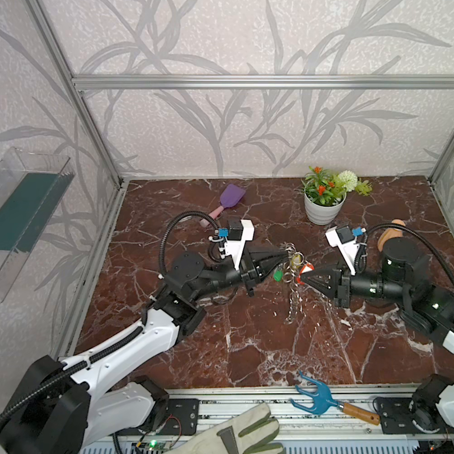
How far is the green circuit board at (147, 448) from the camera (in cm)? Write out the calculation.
Real size ≈ 6.9 cm
Edges: (130, 448), (164, 448)
Size in the image = 164 - 130 = 34 px
Focal length ≈ 330 px
Distance from the camera = focal length · real size / size in the image = 330 · 6.9 / 34 = 67.0 cm
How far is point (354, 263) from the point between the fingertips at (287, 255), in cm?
13.5
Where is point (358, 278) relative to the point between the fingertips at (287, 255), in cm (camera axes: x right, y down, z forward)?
12.6, 3.4, -6.0
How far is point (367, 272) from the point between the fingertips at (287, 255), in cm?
15.6
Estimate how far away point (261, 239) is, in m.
1.068
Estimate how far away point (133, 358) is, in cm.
50.6
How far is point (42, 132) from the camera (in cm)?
87.7
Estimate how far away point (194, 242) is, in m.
1.053
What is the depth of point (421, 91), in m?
1.013
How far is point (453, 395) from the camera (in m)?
0.628
